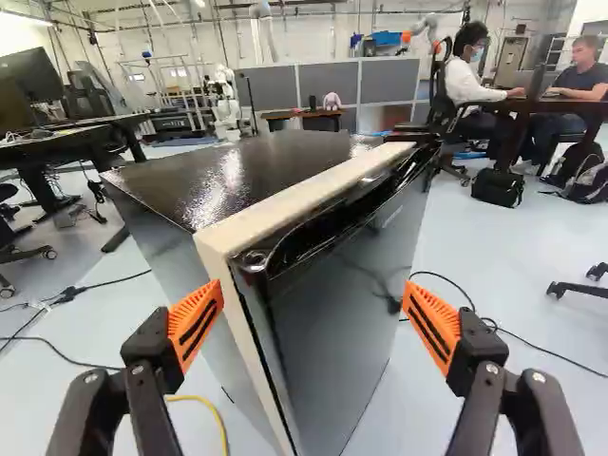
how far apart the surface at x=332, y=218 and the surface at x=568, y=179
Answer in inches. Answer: 116.6 inches
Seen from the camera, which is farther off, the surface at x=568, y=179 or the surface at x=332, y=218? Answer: The surface at x=568, y=179
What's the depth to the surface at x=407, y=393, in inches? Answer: 29.5 inches
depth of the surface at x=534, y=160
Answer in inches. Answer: 92.7 inches
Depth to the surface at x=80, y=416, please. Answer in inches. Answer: 3.3 inches
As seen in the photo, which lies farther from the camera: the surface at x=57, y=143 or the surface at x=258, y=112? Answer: The surface at x=258, y=112
